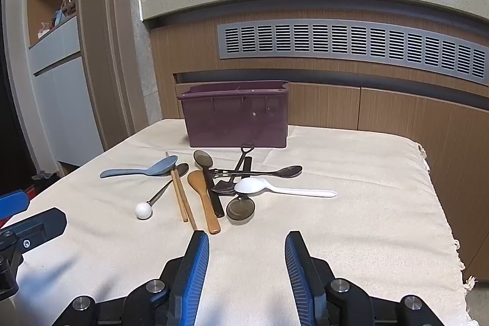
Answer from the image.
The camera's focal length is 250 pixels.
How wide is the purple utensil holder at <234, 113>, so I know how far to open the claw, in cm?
roughly 18.0 cm

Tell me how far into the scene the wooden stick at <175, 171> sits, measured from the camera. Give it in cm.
roughly 38.1 cm

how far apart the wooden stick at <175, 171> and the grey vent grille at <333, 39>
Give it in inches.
roughly 14.6 in

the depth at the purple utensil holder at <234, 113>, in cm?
roughly 41.7 cm

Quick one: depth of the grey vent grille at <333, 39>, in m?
roughly 0.414 m

